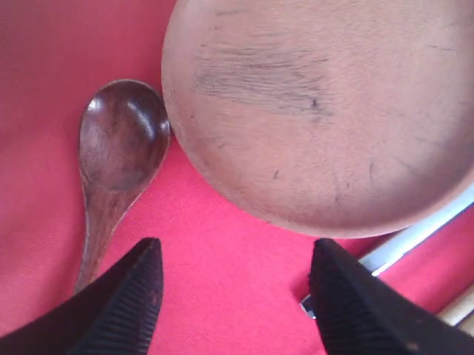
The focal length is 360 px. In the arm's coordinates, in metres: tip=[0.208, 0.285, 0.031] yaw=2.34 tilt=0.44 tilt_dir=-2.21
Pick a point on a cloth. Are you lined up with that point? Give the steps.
Cloth: pixel (214, 251)
Spot straight below the gripper: (244, 245)
Offset right in the image ≈ -0.013 m
Offset up in the image ≈ -0.004 m
Image right, in the arm's axes = (cos(yaw), sin(yaw)) = (cos(2.34), sin(2.34)) = (-0.696, 0.718)
Image up, in the arm's axes = (-sin(yaw), cos(yaw)) = (-0.718, -0.696)
Move = offset right × image right + offset up × image up = -0.013 × (-0.696, 0.718) + (-0.004) × (-0.718, -0.696) = (0.012, -0.007) m
Goal = tip + move = (0.208, 0.285) + (0.012, -0.007) = (0.220, 0.278) m
Distance to move = √(0.012² + (-0.007)²) = 0.014 m
Lined up (within 0.02 m)? 0.014 < 0.02, so yes
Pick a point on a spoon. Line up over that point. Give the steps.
Spoon: pixel (118, 155)
Spot straight below the gripper: (244, 245)
Offset right in the image ≈ -0.057 m
Offset up in the image ≈ 0.039 m
Image right, in the arm's axes = (cos(yaw), sin(yaw)) = (cos(2.34), sin(2.34)) = (-0.696, 0.718)
Image up, in the arm's axes = (-sin(yaw), cos(yaw)) = (-0.718, -0.696)
Move = offset right × image right + offset up × image up = -0.057 × (-0.696, 0.718) + 0.039 × (-0.718, -0.696) = (0.012, -0.068) m
Goal = tip + move = (0.208, 0.285) + (0.012, -0.068) = (0.220, 0.217) m
Distance to move = √(0.012² + (-0.068)²) = 0.069 m
Lined up before the move (within 0.02 m)? 0.069 ≥ 0.02, so no
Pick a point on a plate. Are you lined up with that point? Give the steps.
Plate: pixel (318, 111)
Spot straight below the gripper: (244, 245)
Offset right in the image ≈ 0.033 m
Offset up in the image ≈ 0.061 m
Image right, in the arm's axes = (cos(yaw), sin(yaw)) = (cos(2.34), sin(2.34)) = (-0.696, 0.718)
Image up, in the arm's axes = (-sin(yaw), cos(yaw)) = (-0.718, -0.696)
Move = offset right × image right + offset up × image up = 0.033 × (-0.696, 0.718) + 0.061 × (-0.718, -0.696) = (-0.067, -0.019) m
Goal = tip + move = (0.208, 0.285) + (-0.067, -0.019) = (0.141, 0.266) m
Distance to move = √((-0.067)² + (-0.019)²) = 0.070 m
Lined up (within 0.02 m)? 0.070 ≥ 0.02, so no
